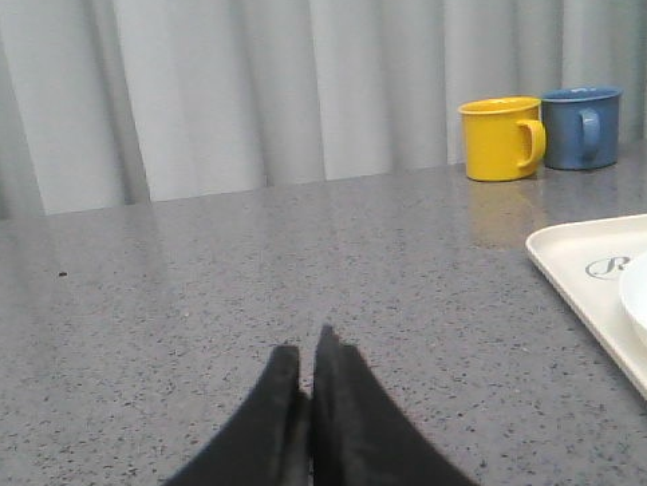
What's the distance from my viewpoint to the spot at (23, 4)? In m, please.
0.657
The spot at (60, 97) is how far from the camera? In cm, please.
69.1
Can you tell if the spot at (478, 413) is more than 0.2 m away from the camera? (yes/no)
yes
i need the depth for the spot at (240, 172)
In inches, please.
28.5
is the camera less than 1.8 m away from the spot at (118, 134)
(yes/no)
yes
